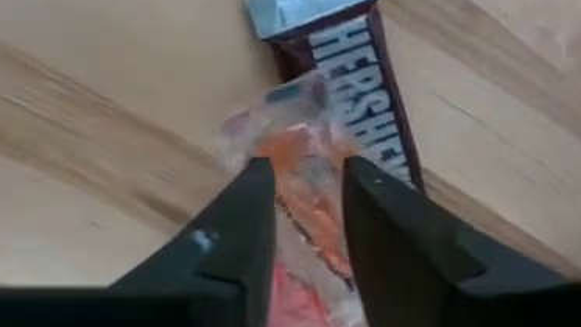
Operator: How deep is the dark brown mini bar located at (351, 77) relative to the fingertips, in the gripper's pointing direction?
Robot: That'd be 0.9 inches.
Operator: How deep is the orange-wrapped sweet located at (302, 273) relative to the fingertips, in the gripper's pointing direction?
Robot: That'd be 0.7 inches.
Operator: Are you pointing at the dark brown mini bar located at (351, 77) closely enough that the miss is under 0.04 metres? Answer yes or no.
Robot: Yes.
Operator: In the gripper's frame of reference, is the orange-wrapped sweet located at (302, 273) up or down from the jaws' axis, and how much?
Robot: It's 1.6 inches down.
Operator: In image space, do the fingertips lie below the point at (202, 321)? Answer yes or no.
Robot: No.
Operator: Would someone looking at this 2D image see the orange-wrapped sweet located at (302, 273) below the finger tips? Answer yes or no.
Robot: Yes.
